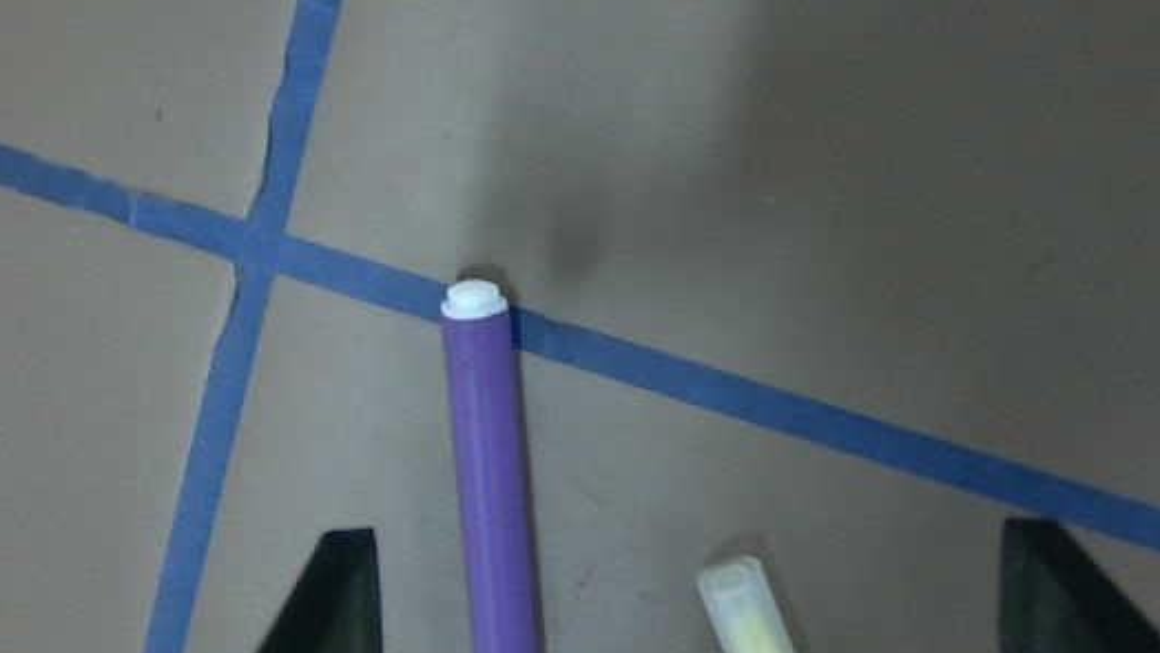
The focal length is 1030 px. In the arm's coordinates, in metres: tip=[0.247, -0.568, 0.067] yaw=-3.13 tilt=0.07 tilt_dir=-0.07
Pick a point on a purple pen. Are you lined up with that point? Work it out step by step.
Purple pen: pixel (481, 368)
Spot straight below the gripper: (684, 392)
Offset right in the picture ≈ -0.045 m
Offset up in the picture ≈ 0.010 m
Picture right, in the arm's axes = (cos(yaw), sin(yaw)) = (cos(-3.13), sin(-3.13)) = (-1.000, -0.012)
Picture up, in the arm's axes = (-sin(yaw), cos(yaw)) = (0.012, -1.000)
Move = offset right · picture right + offset up · picture up = -0.045 · (-1.000, -0.012) + 0.010 · (0.012, -1.000) = (0.045, -0.009) m
New position = tip + move = (0.247, -0.568) + (0.045, -0.009) = (0.292, -0.577) m
Length of the move = √(0.045² + (-0.009)²) = 0.046 m
Lined up (within 0.02 m)? 0.046 ≥ 0.02, so no
